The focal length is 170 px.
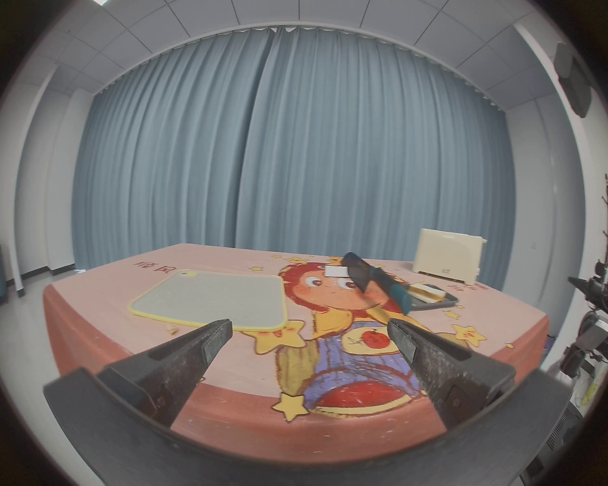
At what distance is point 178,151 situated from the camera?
1.048 metres

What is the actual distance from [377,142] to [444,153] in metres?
0.703

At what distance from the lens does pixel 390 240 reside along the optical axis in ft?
4.015

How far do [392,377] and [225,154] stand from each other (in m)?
1.384

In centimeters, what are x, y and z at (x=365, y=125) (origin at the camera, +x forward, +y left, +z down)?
(105.1, -46.4, -89.5)

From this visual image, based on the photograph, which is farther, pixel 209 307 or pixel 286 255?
pixel 286 255

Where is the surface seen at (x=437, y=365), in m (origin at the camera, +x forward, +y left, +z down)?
(0.046, -0.054, 0.051)

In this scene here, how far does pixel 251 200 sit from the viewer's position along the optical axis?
1126mm

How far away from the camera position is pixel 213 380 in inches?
4.54

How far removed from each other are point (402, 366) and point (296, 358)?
124 mm

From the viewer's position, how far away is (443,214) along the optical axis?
3.857ft

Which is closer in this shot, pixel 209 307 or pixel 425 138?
pixel 209 307

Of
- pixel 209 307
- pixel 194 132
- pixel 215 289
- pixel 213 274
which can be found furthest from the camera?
pixel 194 132

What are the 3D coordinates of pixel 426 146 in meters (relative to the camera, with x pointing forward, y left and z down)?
(1.078, -1.034, -0.827)

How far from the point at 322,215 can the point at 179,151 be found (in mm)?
1288

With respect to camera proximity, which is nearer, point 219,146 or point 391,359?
point 391,359

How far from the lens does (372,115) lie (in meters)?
1.045

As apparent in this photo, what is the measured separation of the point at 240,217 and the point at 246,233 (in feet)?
0.394

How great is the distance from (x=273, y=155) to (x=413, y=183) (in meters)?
1.103

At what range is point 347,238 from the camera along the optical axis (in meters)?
1.182

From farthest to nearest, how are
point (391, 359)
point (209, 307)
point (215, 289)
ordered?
point (215, 289) > point (209, 307) > point (391, 359)

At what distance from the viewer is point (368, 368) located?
5.82 inches

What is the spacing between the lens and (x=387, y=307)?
0.286 m
